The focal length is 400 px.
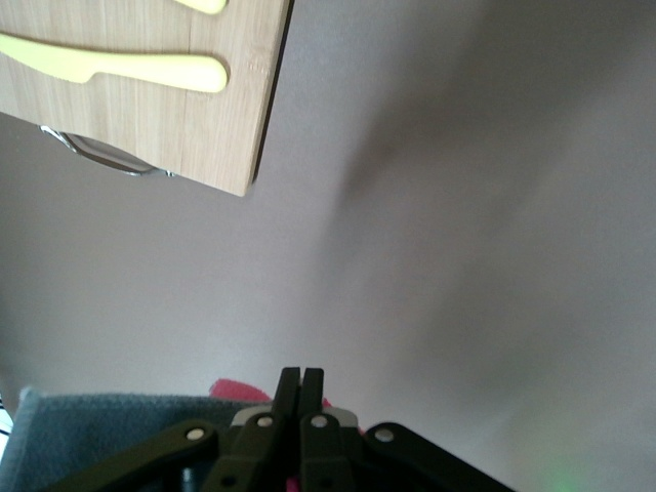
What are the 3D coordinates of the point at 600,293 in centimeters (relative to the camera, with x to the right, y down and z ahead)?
(22.5, 3.9, 32.8)

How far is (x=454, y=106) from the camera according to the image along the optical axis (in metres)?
0.26

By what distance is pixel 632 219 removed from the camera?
286mm

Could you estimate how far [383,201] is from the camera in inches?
12.27

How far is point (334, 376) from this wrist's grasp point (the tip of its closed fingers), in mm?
308

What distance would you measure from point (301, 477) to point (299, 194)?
252mm

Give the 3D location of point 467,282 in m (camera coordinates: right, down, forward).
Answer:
(0.120, 0.030, 0.345)

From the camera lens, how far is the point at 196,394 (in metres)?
0.53

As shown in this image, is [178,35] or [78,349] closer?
[178,35]

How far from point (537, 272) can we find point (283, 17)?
0.27 meters

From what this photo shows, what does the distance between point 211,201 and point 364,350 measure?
0.717ft

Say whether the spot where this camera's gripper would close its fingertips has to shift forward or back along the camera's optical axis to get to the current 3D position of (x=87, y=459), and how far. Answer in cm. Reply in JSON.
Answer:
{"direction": "back", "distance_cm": 2.8}

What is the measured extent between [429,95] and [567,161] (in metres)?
0.11

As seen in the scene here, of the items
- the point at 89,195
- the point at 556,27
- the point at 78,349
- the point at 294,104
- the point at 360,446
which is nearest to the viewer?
the point at 360,446

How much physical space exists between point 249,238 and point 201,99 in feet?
0.42

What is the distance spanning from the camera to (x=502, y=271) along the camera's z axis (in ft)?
1.09

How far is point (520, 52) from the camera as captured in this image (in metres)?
0.24

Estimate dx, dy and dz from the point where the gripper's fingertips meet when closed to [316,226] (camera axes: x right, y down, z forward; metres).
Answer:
(-0.001, -0.078, 0.172)

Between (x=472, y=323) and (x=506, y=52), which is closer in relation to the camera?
(x=506, y=52)

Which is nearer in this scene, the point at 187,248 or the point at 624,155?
the point at 624,155

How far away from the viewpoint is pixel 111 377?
54.8 cm

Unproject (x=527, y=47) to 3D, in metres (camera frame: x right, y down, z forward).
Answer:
(0.118, -0.119, 0.235)

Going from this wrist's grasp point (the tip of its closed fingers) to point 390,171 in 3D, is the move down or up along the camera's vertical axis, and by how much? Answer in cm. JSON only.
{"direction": "up", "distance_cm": 11.6}

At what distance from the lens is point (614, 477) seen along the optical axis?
48.3cm

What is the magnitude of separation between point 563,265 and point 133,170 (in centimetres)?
36.1

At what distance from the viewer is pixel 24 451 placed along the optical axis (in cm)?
12.9

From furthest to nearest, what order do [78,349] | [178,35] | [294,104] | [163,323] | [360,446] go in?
[78,349]
[163,323]
[294,104]
[178,35]
[360,446]
